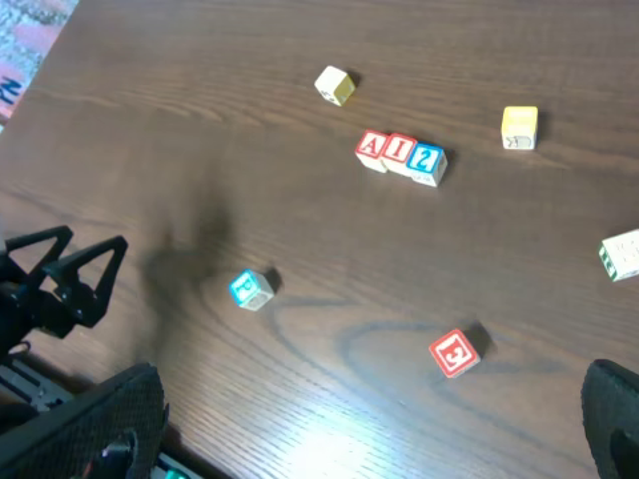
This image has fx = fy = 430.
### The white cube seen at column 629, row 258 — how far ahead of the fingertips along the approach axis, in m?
About 0.231 m

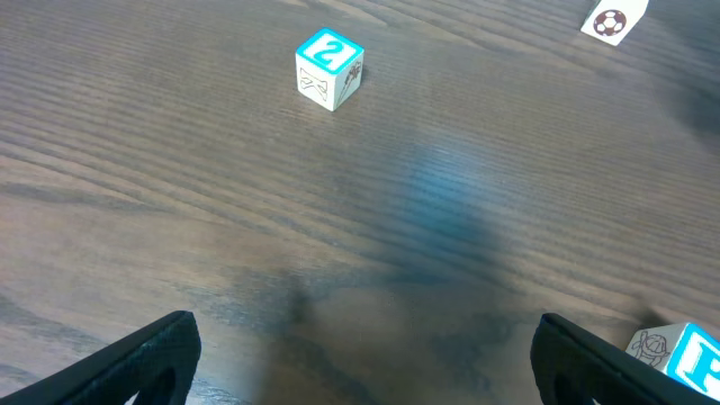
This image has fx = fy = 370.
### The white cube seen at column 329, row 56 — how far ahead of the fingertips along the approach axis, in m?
About 0.151 m

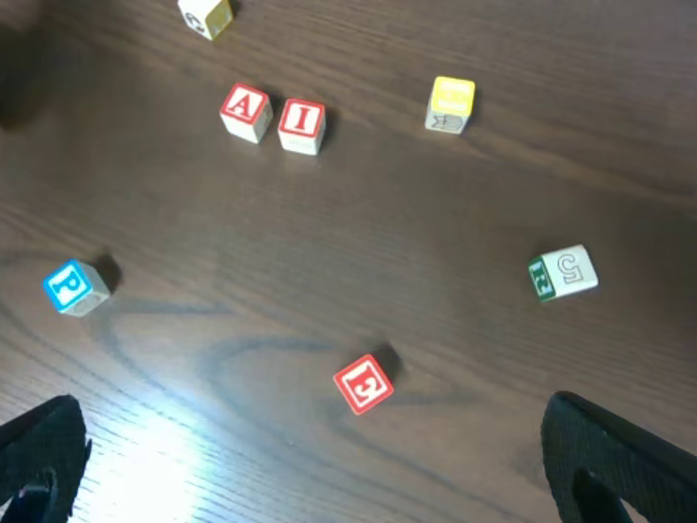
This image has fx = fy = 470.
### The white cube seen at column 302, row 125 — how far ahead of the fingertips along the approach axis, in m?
About 0.299 m

